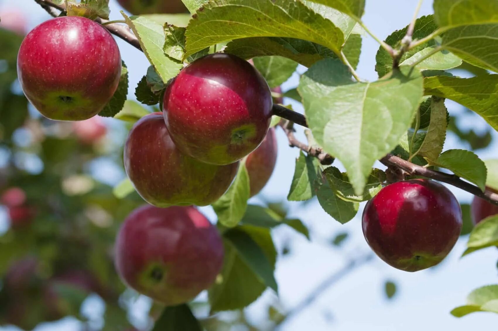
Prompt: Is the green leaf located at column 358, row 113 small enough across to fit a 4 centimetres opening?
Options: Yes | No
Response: No

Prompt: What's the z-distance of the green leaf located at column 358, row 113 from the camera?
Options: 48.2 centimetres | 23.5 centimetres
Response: 48.2 centimetres

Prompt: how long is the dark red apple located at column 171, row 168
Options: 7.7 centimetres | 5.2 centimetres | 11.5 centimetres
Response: 7.7 centimetres

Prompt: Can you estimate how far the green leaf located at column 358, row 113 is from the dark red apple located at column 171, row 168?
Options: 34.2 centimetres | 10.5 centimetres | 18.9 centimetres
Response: 18.9 centimetres

